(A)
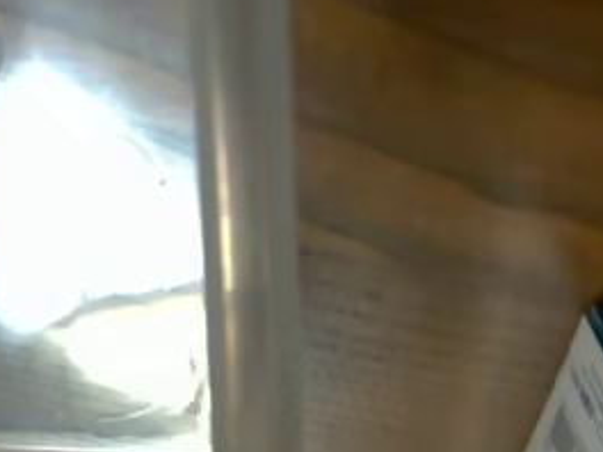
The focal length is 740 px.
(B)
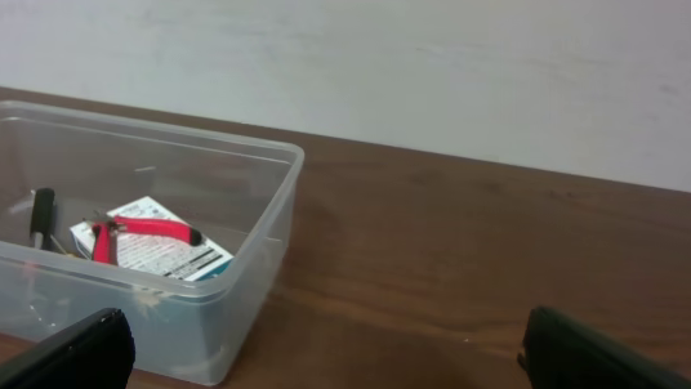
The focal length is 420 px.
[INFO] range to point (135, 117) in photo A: 15.0 centimeters
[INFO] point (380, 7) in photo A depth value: 14.0 centimeters
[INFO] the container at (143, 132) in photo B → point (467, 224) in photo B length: 34.1 centimeters
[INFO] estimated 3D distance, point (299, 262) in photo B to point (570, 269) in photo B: 25.8 centimeters
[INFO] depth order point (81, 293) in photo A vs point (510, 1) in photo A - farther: point (81, 293) in photo A
